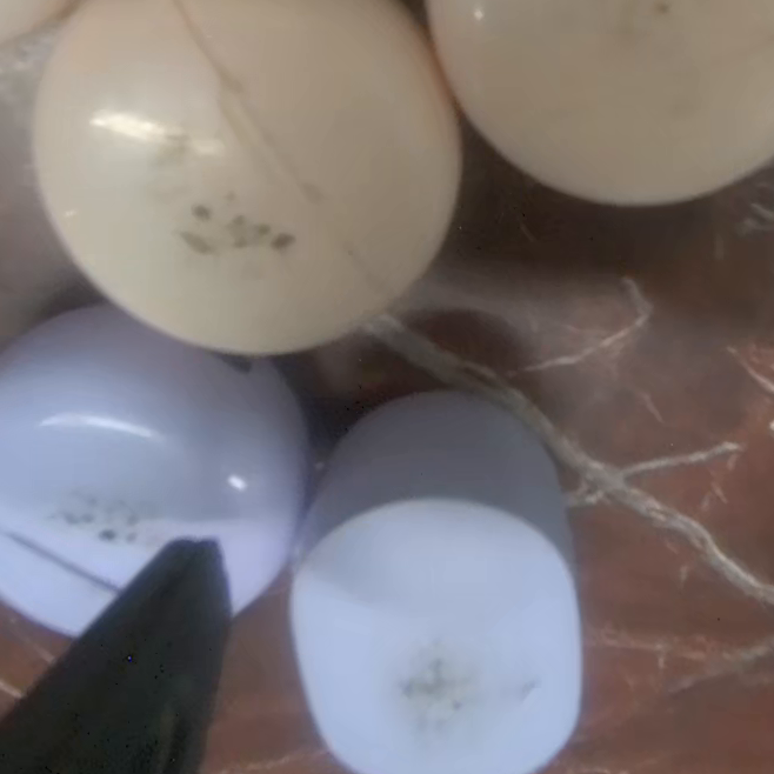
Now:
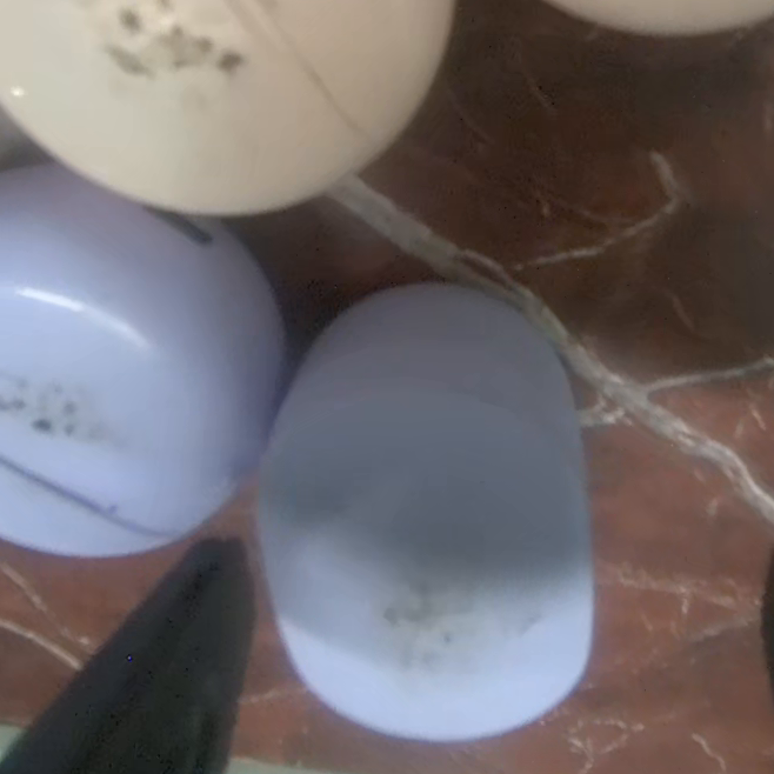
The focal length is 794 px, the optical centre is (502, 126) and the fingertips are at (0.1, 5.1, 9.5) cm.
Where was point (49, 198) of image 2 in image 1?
[115, 339]
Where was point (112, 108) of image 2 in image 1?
[181, 278]
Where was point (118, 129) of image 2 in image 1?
[185, 294]
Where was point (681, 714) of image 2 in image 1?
[661, 760]
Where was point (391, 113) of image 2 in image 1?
[408, 272]
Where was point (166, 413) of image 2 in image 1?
[214, 520]
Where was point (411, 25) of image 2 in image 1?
[427, 205]
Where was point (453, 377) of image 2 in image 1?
[460, 480]
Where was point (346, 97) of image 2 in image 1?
[374, 264]
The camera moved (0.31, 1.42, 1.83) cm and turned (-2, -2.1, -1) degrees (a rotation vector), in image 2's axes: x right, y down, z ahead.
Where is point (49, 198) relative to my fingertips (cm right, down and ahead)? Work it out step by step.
In image 1: (115, 339)
Lens distortion: small, but non-square pixels can throw off triangulation
Depth ≈ 9.0 cm
Right of the camera = (x − centre x) × depth ÷ focal length = (49 − 502) × 9.0 ÷ 794 = -5.1 cm
Down from the camera = (y − centre y) × depth ÷ focal length = (198 − 126) × 9.0 ÷ 794 = 0.8 cm
Offset = (right, down, depth) − fingertips = (-5.1, 0.8, 9.0) − (0.1, 5.1, 9.5) = (-5.2, -4.3, -0.5) cm
If I closed now, would that point be between the fingertips? no
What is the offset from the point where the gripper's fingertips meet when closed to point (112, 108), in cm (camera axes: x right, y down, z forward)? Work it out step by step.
In image 1: (181, 278)
Lens distortion: small, but non-square pixels can throw off triangulation
Depth ≈ 7.7 cm
Right of the camera = (x − centre x) × depth ÷ focal length = (112 − 502) × 7.7 ÷ 794 = -3.8 cm
Down from the camera = (y − centre y) × depth ÷ focal length = (108 − 126) × 7.7 ÷ 794 = -0.2 cm
Offset = (right, down, depth) − fingertips = (-3.8, -0.2, 7.7) − (0.1, 5.1, 9.5) = (-3.9, -5.3, -1.8) cm
If I closed now, would that point be between the fingertips? no
